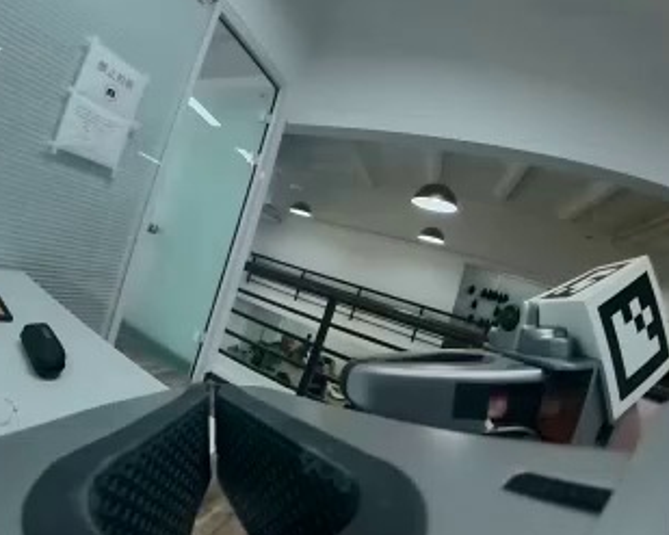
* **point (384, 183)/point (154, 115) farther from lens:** point (384, 183)
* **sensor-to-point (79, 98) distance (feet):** 3
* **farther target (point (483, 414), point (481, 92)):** point (481, 92)
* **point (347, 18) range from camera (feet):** 8
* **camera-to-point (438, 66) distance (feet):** 8
